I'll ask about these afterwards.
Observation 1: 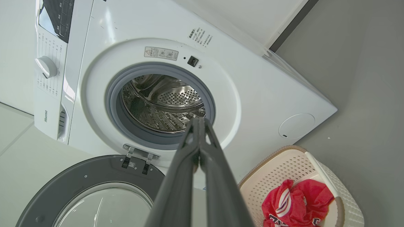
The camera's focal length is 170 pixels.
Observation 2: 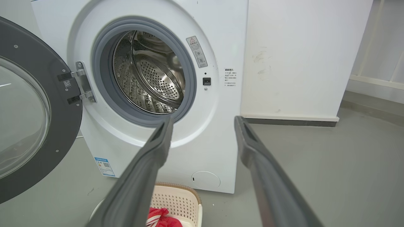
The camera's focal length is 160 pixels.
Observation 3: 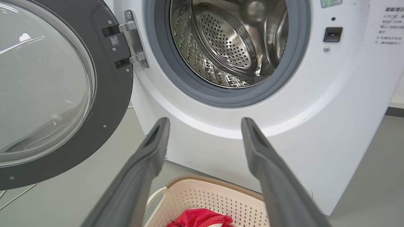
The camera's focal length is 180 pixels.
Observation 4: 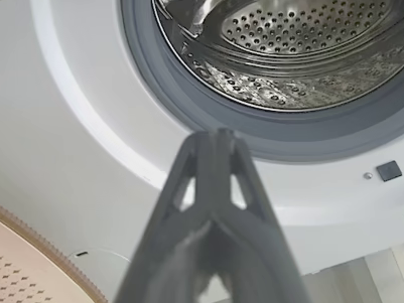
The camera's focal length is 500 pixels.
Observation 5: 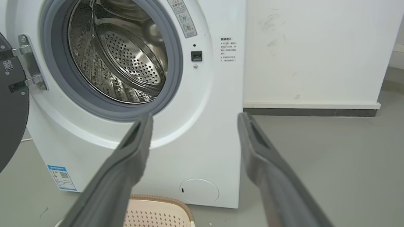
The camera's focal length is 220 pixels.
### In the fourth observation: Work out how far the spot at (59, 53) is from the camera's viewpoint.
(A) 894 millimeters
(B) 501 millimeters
B

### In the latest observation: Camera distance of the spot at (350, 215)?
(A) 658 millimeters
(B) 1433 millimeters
A

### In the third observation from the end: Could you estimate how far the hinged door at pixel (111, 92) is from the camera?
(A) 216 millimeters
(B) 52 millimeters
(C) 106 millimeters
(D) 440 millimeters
D

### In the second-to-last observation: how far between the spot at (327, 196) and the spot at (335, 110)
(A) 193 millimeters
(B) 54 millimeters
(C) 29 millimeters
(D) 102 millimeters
D

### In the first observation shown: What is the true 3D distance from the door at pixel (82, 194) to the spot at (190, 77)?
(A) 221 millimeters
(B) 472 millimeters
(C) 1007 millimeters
B

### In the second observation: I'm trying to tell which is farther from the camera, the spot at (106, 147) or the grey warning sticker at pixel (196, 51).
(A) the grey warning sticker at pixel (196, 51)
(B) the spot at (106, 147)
B

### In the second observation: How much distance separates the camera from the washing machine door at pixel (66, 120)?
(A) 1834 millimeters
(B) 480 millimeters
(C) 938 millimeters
B

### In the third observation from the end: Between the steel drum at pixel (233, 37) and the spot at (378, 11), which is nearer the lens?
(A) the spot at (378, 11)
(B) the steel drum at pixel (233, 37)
A

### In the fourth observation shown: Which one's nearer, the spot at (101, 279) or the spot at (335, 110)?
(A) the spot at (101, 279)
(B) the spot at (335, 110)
B

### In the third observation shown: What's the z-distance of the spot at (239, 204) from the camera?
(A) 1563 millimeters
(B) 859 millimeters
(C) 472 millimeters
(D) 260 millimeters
C

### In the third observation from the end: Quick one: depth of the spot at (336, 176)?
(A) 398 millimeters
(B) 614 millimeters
A

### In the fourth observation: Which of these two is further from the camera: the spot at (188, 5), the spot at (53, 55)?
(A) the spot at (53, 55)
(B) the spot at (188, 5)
B

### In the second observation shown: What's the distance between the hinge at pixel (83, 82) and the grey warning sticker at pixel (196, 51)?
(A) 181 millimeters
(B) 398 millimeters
B

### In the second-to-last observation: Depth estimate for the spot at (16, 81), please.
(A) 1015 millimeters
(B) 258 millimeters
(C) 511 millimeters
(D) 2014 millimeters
C

